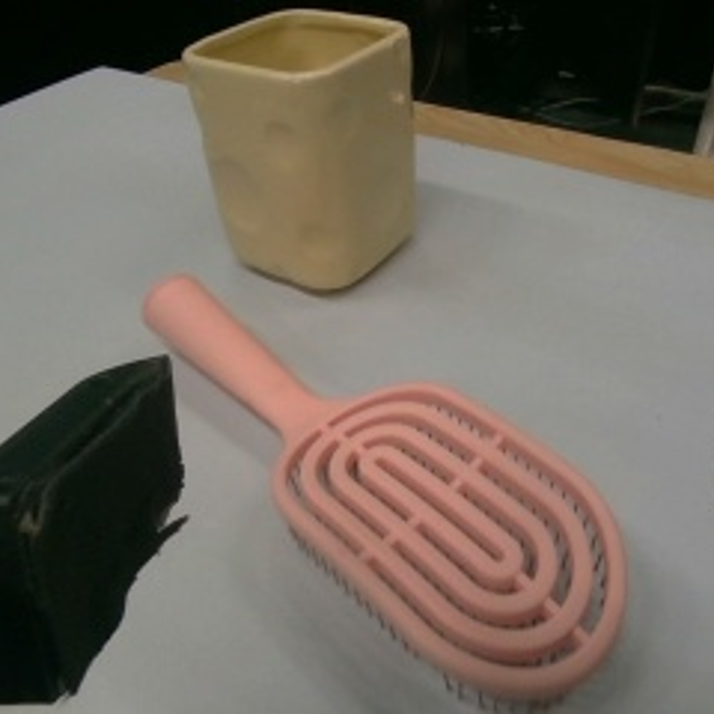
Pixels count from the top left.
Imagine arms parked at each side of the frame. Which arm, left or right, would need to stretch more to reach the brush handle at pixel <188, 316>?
right
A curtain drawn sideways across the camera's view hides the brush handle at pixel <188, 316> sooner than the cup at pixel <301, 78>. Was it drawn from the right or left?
left
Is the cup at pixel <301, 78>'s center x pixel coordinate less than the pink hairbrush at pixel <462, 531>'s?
yes
